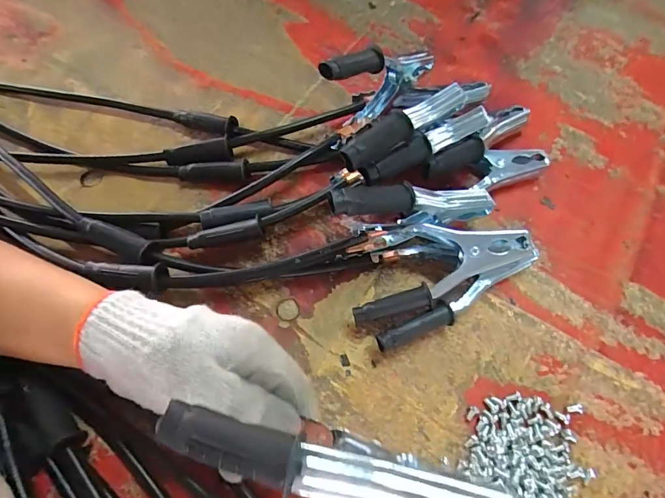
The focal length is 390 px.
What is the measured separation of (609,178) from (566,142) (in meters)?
0.053

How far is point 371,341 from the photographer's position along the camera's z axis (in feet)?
1.027

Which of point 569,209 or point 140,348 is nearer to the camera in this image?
point 140,348

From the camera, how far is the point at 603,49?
1.480 feet

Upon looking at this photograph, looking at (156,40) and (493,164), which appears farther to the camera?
(156,40)

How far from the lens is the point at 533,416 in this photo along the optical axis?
11.35 inches

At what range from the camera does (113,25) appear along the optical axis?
469 mm

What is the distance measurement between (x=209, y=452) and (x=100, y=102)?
15.18 inches

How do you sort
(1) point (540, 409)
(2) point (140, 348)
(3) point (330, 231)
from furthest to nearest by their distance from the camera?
(3) point (330, 231) → (1) point (540, 409) → (2) point (140, 348)

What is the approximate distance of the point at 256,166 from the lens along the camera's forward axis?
366 millimetres

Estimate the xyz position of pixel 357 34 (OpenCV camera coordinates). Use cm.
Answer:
(3.1, -26.4, 48.0)

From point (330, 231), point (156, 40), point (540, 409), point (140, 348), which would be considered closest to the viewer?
point (140, 348)

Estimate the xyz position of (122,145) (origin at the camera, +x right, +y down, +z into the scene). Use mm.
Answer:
(-212, -105, 394)

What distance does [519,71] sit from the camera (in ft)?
1.426

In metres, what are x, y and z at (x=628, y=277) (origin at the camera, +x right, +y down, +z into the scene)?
(0.258, 0.025, 0.339)

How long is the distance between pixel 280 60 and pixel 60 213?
0.274 m

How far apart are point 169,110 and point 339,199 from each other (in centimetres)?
24.0

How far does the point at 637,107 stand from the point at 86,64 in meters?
0.599

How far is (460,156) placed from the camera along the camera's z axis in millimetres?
338

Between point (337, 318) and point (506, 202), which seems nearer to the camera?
point (337, 318)

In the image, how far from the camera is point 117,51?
44.9cm

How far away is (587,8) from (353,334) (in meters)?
0.506

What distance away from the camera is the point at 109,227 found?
1.017 feet
